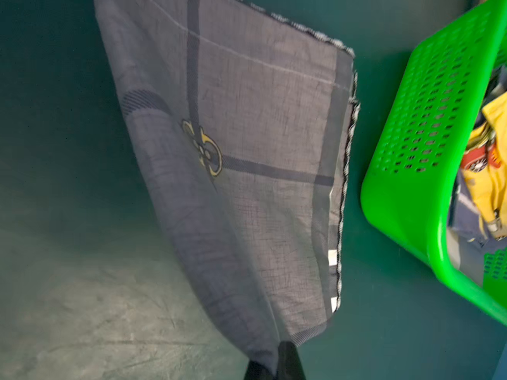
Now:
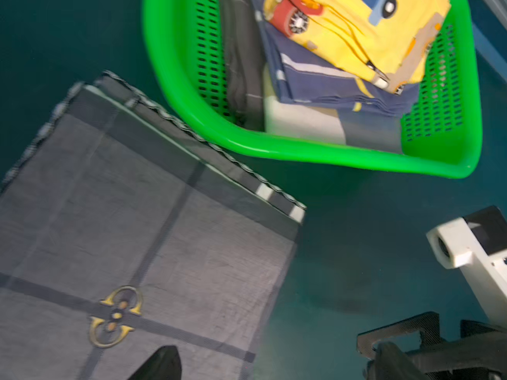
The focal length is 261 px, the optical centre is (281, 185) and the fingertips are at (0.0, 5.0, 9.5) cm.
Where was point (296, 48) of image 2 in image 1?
[461, 179]
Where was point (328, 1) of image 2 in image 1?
[506, 161]
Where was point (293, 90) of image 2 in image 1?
[455, 218]
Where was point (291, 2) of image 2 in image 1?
[486, 151]
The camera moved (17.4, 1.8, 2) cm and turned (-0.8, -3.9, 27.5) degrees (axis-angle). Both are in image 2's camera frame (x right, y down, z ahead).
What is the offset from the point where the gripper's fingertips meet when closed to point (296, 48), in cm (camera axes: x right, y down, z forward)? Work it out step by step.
Match in image 1: (461, 179)
Lens distortion: small
Without the rotation = (461, 179) rotated by (0.8, 3.9, -27.5) degrees = (463, 84)
Parallax in x = 463 − 296 = 167 px
Pixels from centre = 463 − 281 = 182 px
Depth = (focal length × move right − pixels from centre × move ahead) / parallax = (261 × 17.4 − 182 × 2) / 167 = (4541.4 − 364) / 167 = 4177.4 / 167 = 25.0 cm
Right of the camera ≈ 1.4 cm
Down from the camera ≈ -12.4 cm
Offset = (right, down, depth) − fingertips = (1.4, -12.4, 25.0) − (0.0, 5.0, 9.5) = (1.4, -17.4, 15.5) cm
Is that point where the fingertips would close? no
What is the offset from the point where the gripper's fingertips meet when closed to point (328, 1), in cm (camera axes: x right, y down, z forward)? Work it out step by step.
Match in image 1: (506, 161)
Lens distortion: small
Without the rotation = (506, 161) rotated by (0.8, 3.9, -27.5) degrees = (499, 44)
Parallax in x = 499 − 328 = 171 px
Pixels from centre = 499 − 281 = 218 px
Depth = (focal length × move right − pixels from centre × move ahead) / parallax = (261 × 17.4 − 218 × 2) / 171 = (4541.4 − 436) / 171 = 4105.4 / 171 = 24.0 cm
Right of the camera ≈ 4.4 cm
Down from the camera ≈ -15.9 cm
Offset = (right, down, depth) − fingertips = (4.4, -15.9, 24.0) − (0.0, 5.0, 9.5) = (4.4, -20.9, 14.5) cm
Is that point where the fingertips would close? no
